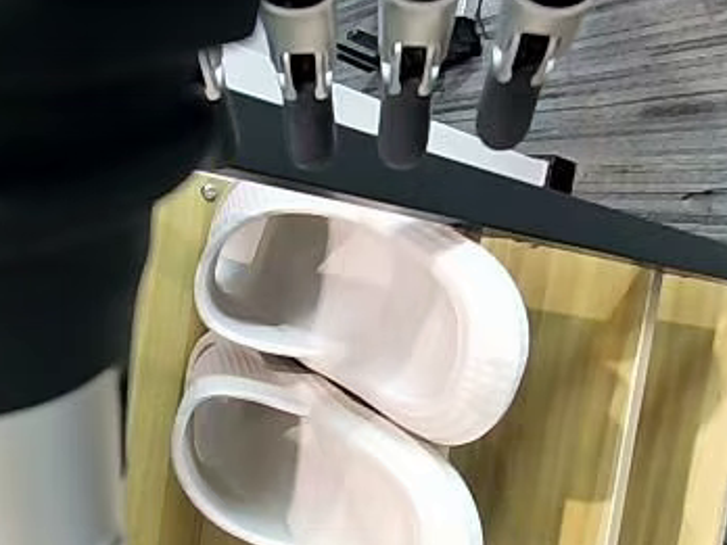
<question>How do point (x=55, y=126) and point (x=207, y=341) compare, which is closer to the camera? Reply in plain English.</question>
<answer>Looking at point (x=55, y=126) and point (x=207, y=341), the camera sits closer to point (x=55, y=126).</answer>
<question>More than 10 cm between the camera and point (x=358, y=487)?</question>
<answer>yes</answer>
<question>Looking at this photo, is point (x=266, y=136) farther from the camera than point (x=9, y=270)?</question>
<answer>yes</answer>
